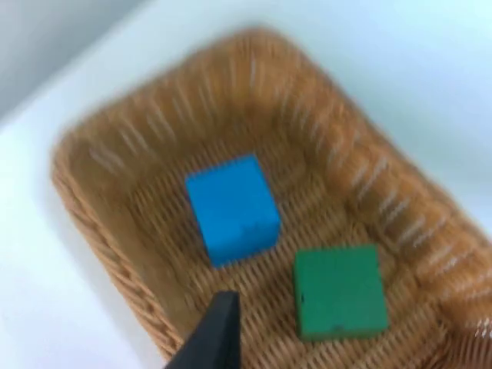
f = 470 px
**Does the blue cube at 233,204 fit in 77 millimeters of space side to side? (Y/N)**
Y.

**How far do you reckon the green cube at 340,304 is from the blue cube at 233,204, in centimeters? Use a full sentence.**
A string stretched from the green cube at 340,304 to the blue cube at 233,204 would measure 9.1 centimeters.

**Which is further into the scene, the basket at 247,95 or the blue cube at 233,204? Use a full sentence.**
Of the basket at 247,95 and the blue cube at 233,204, the one with the larger depth is the basket.

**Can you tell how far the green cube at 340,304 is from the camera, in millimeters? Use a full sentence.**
Measured from the camera, the green cube at 340,304 is 281 millimeters away.

